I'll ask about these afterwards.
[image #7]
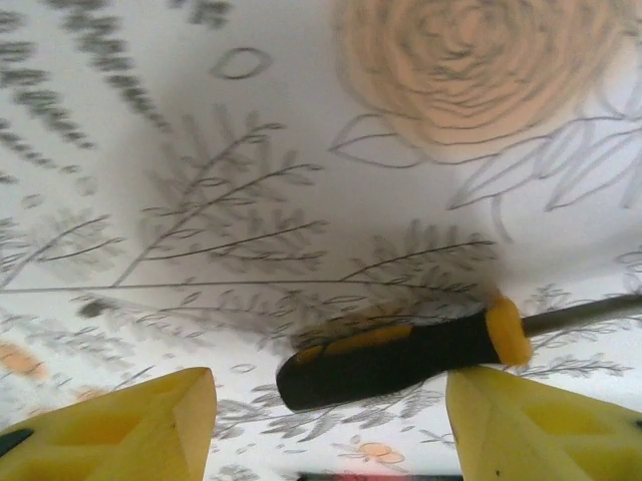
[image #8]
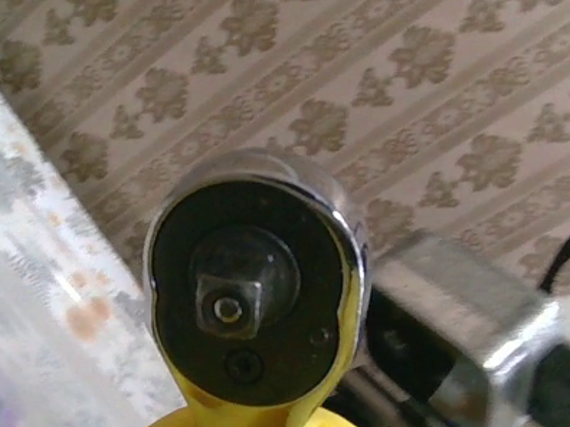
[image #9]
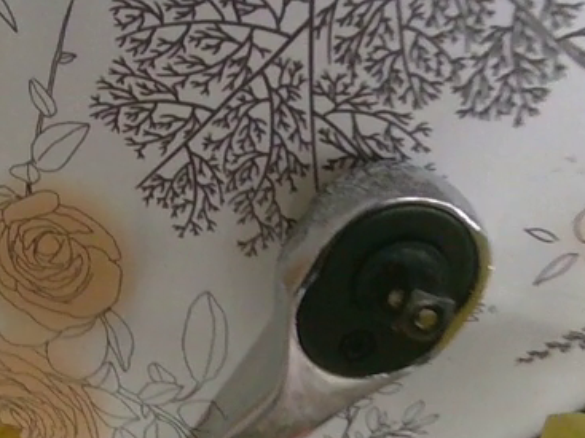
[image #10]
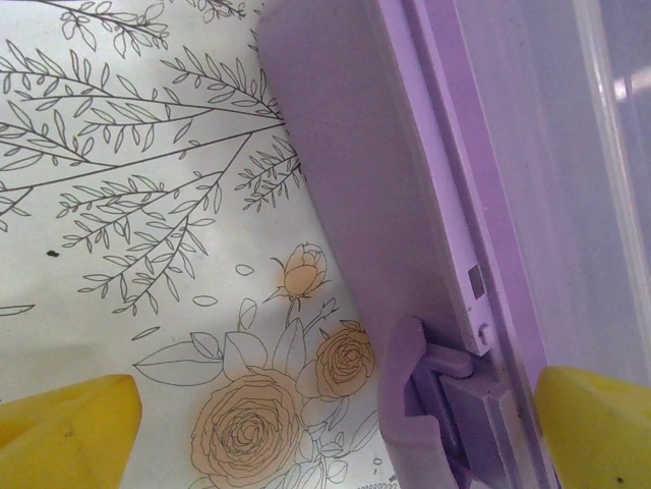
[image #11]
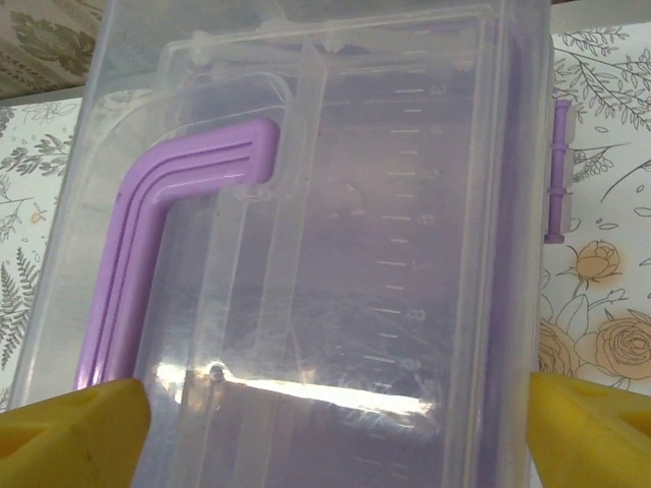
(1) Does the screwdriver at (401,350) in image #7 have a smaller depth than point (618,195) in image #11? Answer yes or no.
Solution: Yes
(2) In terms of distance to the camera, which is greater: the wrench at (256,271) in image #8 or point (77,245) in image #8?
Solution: Point (77,245) in image #8
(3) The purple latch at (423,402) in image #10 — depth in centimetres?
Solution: About 9.5 cm
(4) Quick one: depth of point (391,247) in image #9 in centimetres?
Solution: About 8.1 cm
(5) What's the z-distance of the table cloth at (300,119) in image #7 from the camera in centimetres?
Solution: About 6.8 cm
